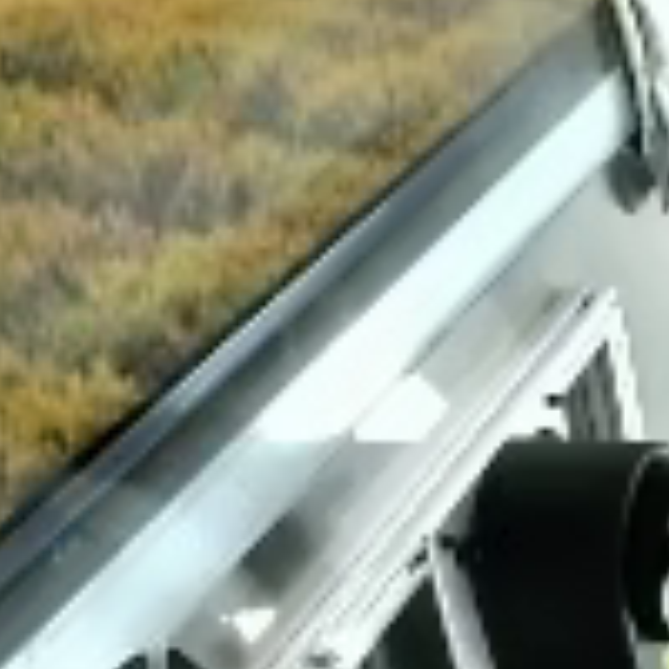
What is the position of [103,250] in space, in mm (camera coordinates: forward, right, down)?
(555, -80, -29)

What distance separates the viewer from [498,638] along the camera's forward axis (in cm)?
74.0

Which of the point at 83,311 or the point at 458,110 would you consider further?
the point at 458,110

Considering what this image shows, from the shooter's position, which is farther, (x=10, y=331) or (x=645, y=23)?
(x=645, y=23)

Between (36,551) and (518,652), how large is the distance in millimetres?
288

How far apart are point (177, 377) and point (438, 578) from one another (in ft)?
0.586

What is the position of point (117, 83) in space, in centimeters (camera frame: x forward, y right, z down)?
(56.1, -7.5, -8.7)

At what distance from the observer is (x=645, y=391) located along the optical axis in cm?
97.9

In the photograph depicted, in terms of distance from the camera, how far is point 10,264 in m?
0.514

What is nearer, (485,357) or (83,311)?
(83,311)

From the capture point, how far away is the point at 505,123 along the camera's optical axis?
81.7 cm

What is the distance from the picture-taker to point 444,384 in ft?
2.477

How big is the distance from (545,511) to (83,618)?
25.6 cm

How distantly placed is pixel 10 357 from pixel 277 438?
0.147m

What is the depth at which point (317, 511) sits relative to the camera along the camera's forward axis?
25.86 inches

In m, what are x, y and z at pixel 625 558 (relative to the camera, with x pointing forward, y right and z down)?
(0.700, 0.124, 0.096)

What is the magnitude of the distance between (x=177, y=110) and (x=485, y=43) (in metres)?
0.252

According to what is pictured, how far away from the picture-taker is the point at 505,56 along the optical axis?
818mm

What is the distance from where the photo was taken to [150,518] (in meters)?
0.565

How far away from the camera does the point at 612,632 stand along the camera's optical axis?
2.307 feet

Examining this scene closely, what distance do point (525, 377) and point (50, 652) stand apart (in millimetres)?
356
